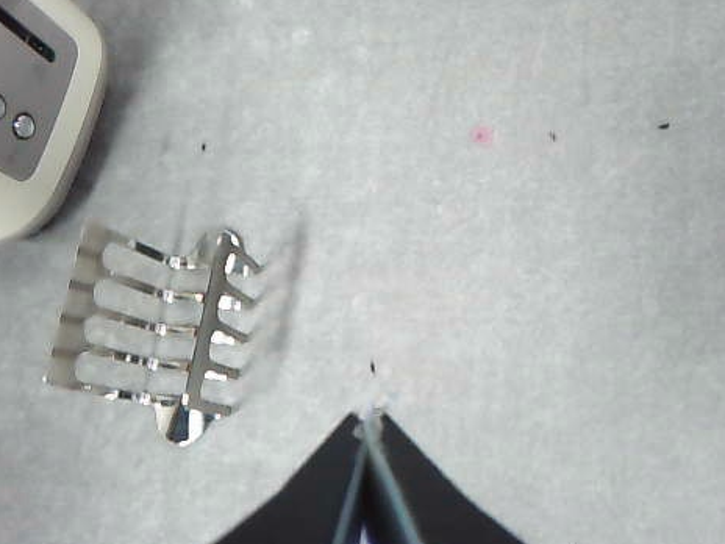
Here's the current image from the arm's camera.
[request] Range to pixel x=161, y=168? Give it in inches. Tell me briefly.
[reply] The camera is separated from pixel x=161, y=168 by 16.2 in.
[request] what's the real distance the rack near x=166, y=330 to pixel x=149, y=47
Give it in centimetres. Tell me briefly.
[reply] distance from the rack near x=166, y=330 to pixel x=149, y=47 is roughly 18.0 cm
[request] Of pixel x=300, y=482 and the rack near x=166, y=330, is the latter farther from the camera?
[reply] Yes
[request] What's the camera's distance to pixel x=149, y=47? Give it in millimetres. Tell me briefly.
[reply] The range from the camera to pixel x=149, y=47 is 438 mm.
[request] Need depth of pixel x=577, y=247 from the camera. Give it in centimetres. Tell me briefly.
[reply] The camera is separated from pixel x=577, y=247 by 34.0 cm.
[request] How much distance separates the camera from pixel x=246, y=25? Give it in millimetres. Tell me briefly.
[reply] From where the picture was taken, pixel x=246, y=25 is about 425 mm away.
